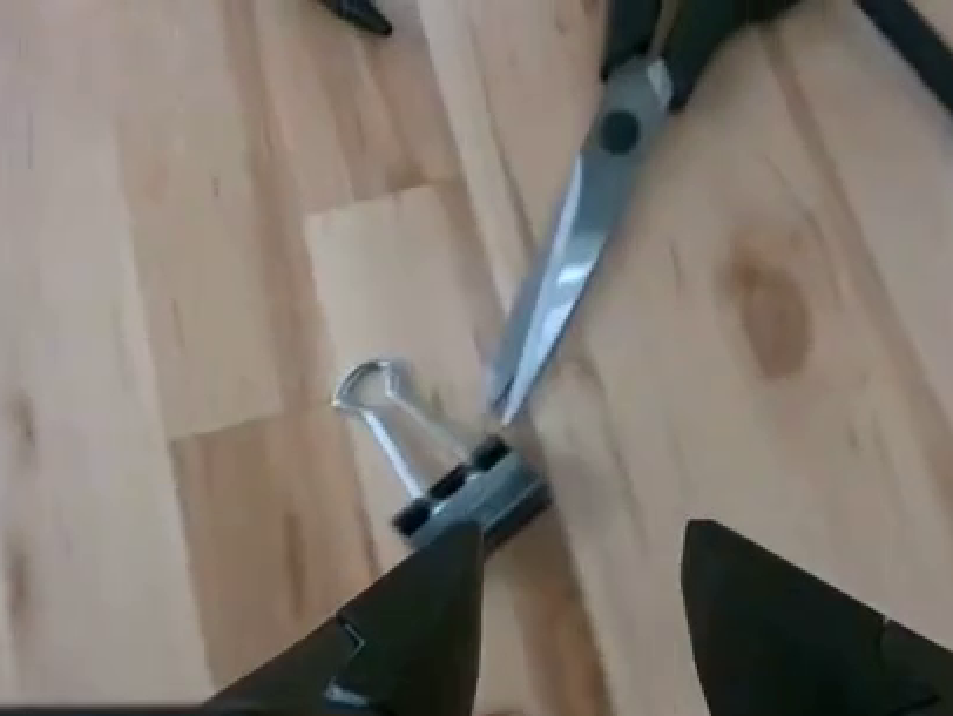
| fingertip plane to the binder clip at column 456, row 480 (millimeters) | 68 |
